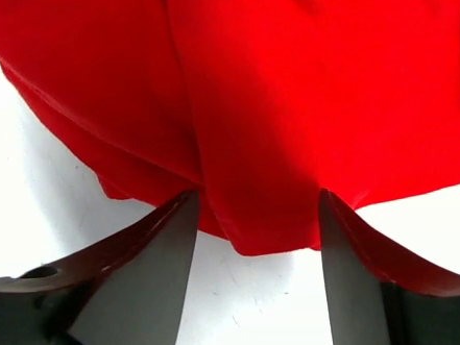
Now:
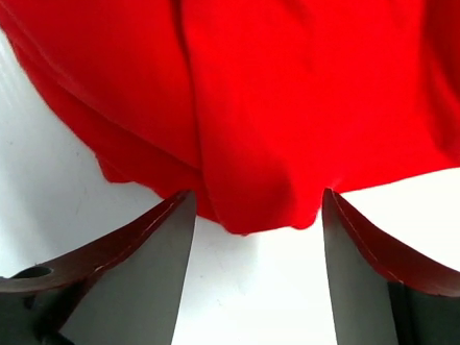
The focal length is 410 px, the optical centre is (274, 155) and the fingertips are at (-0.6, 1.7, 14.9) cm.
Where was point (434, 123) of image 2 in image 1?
out of view
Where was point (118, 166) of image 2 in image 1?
[116, 182]
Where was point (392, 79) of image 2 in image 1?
[427, 78]
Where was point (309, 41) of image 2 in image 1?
[321, 39]
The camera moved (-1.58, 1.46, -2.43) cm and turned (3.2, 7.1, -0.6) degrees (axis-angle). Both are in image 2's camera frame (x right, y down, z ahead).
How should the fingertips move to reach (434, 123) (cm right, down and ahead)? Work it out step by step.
Same point in image 1: out of view, so can't triangulate
Estimated depth ≈ 21.6 cm
Right of the camera = (x − centre x) × depth / focal length = (434 − 274) × 21.6 / 410 = 8.4 cm
Down from the camera = (y − centre y) × depth / focal length = (123 − 155) × 21.6 / 410 = -1.7 cm
Offset = (right, down, depth) − fingertips = (8.4, -1.7, 21.6) − (-0.6, 1.7, 14.9) = (9.0, -3.4, 6.7) cm
Between the fingers? no
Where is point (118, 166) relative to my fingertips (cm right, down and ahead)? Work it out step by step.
Same point in image 1: (116, 182)
Lens distortion: small
Without the rotation = (116, 182) rotated by (-3.2, -7.1, 0.6) degrees = (53, 205)
Disparity in x = 53 − 118 = -65 px
Pixels from centre = 53 − 274 = -221 px
Depth = (focal length × move right − pixels from centre × move ahead) / disparity = (410 × (-1.58) − (-221) × (-2.43)) / (-65) = (-647.8 − 537.03) / (-65) = -1184.83 / (-65) = 18.2 cm
Right of the camera = (x − centre x) × depth / focal length = (118 − 274) × 18.2 / 410 = -6.9 cm
Down from the camera = (y − centre y) × depth / focal length = (166 − 155) × 18.2 / 410 = 0.5 cm
Offset = (right, down, depth) − fingertips = (-6.9, 0.5, 18.2) − (-0.6, 1.7, 14.9) = (-6.3, -1.2, 3.3) cm
Between the fingers? no
